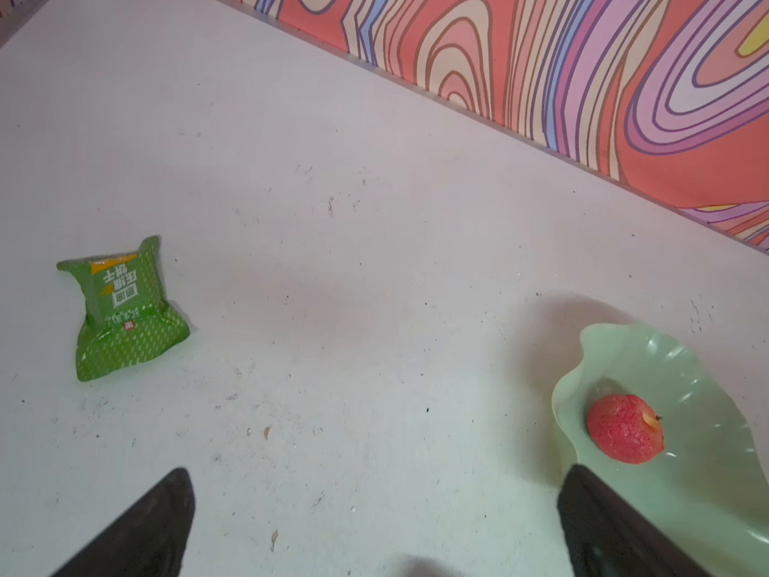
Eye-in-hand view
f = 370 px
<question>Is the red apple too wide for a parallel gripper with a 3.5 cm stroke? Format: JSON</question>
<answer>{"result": true}</answer>
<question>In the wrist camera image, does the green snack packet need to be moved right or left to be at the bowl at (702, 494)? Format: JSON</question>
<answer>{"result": "right"}</answer>
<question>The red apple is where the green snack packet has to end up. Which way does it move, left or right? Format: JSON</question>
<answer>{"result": "right"}</answer>
